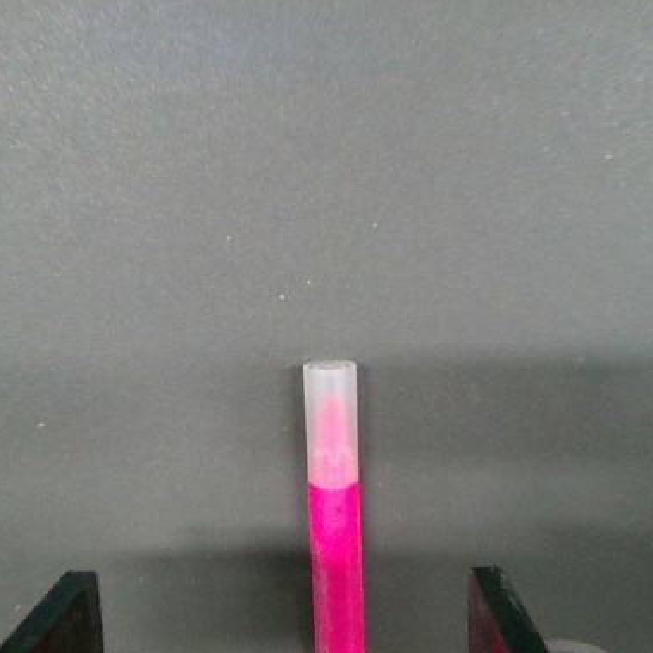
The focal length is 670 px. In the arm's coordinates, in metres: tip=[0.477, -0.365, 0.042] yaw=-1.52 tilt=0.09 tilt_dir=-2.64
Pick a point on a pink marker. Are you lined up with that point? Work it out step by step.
Pink marker: at (329, 381)
Where the gripper would land: (290, 537)
Gap right in the image ≈ 0.013 m
Gap up in the image ≈ 0.051 m
Image right, in the arm's axes = (cos(yaw), sin(yaw)) = (cos(-1.52), sin(-1.52)) = (0.051, -0.999)
Image up, in the arm's axes = (-sin(yaw), cos(yaw)) = (0.999, 0.051)
Move = gap right × image right + gap up × image up = 0.013 × (0.051, -0.999) + 0.051 × (0.999, 0.051) = (0.052, -0.010) m
Target = tip + move = (0.477, -0.365) + (0.052, -0.010) = (0.529, -0.375) m
Distance to move = √(0.052² + (-0.010)²) = 0.053 m
Lined up (within 0.02 m)? 0.053 ≥ 0.02, so no
